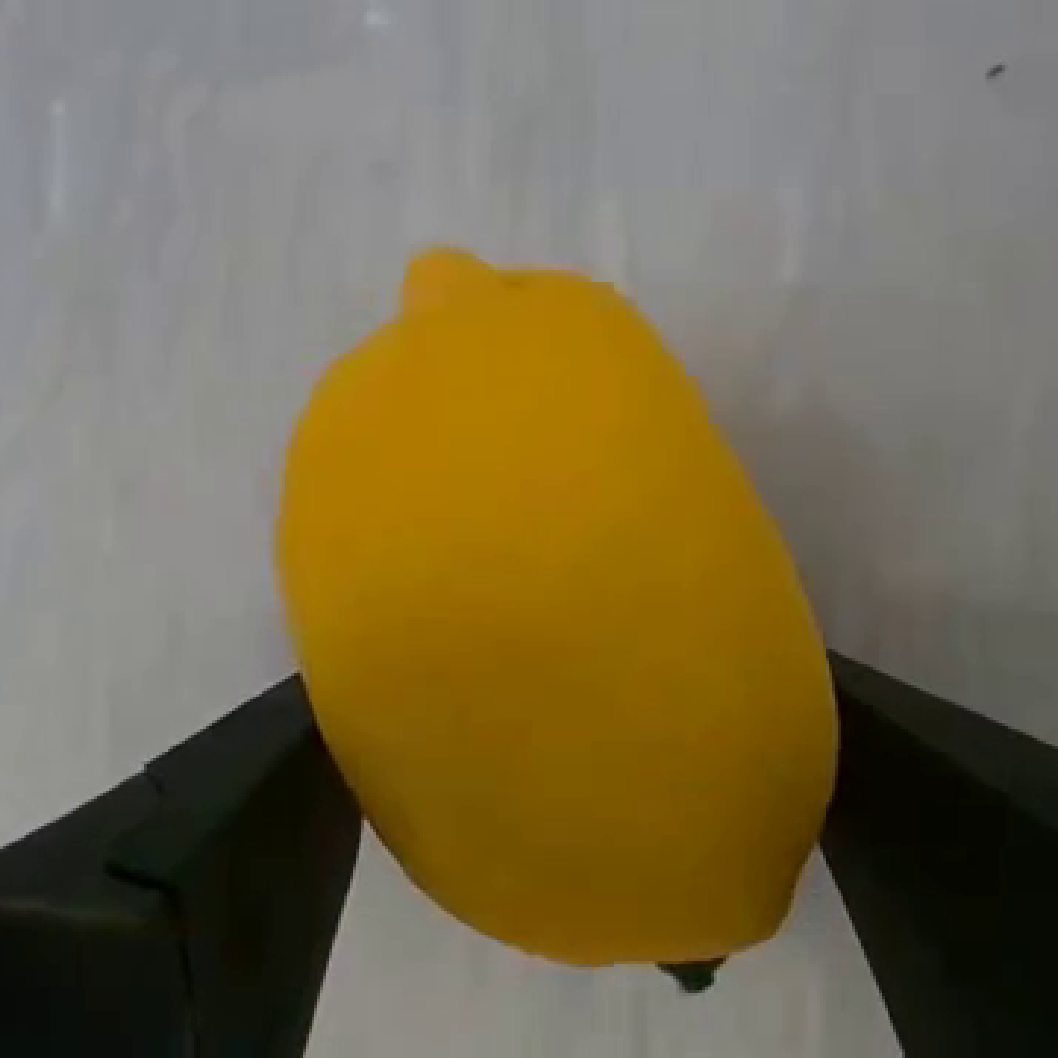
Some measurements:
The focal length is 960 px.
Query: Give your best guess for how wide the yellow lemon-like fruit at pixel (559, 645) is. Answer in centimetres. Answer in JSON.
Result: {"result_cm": 4.2}
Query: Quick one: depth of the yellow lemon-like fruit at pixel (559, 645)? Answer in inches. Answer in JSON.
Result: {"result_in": 3.0}
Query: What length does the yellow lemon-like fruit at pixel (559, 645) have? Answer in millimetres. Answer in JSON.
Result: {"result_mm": 62}
